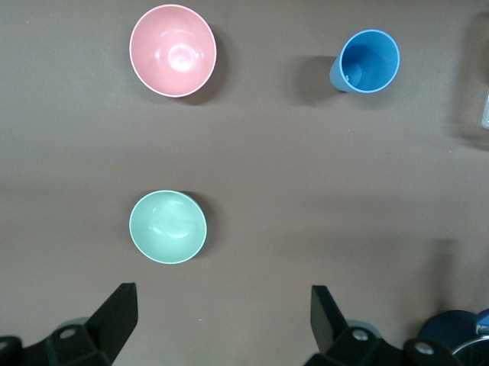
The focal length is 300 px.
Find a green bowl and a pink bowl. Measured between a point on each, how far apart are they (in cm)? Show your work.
Green bowl: at (168, 226), depth ≈ 55.7 cm
Pink bowl: at (173, 50), depth ≈ 49.7 cm
Offset in the image plane ≈ 30.8 cm
Depth offset = 55.7 − 49.7 = 6.0 cm
Total distance = √(offset in the image plane² + depth offset²) = √(30.8² + 6.0²) = 31.4 cm
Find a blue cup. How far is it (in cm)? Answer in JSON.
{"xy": [367, 61], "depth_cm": 47.7}
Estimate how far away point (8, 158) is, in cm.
54.6
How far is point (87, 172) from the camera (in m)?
0.549
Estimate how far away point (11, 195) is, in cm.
55.9
